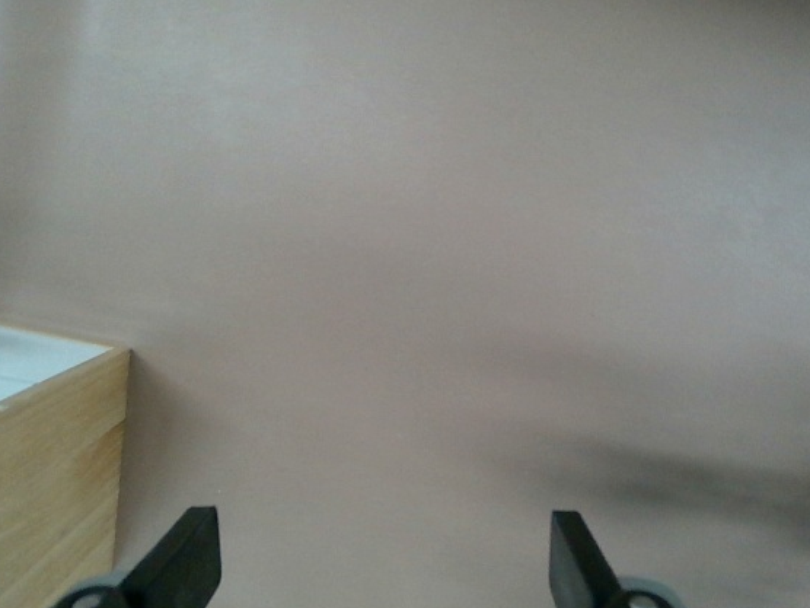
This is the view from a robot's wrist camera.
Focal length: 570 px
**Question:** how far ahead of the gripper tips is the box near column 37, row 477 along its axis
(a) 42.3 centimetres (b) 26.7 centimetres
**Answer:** b

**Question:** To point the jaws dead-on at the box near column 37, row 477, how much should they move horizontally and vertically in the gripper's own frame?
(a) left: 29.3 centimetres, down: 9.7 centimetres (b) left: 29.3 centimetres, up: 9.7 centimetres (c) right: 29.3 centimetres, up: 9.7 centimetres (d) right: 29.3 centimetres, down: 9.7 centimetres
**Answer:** a

